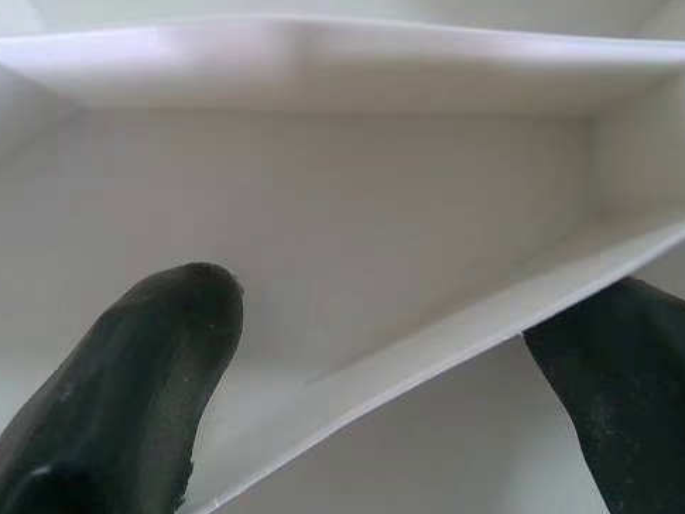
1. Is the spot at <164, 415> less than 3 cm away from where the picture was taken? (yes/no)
no
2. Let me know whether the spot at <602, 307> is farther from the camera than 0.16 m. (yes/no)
no
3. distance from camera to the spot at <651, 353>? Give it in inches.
2.7 in
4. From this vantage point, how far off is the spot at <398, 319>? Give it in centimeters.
10.1 cm
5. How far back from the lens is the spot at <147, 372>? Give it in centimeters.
6.8 cm
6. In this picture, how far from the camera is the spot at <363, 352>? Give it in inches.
4.0 in
